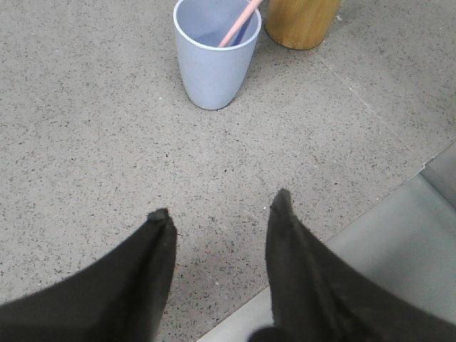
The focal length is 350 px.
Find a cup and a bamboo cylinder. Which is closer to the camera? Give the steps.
Cup: at (212, 70), depth ~ 31.6 cm
Bamboo cylinder: at (298, 24), depth ~ 41.7 cm
Depths: 31.6 < 41.7
Closer to the camera: cup
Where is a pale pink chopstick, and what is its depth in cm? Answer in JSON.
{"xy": [236, 24], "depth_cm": 31.2}
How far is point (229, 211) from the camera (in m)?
0.34
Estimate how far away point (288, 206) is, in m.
0.11
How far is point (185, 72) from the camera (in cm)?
34.1
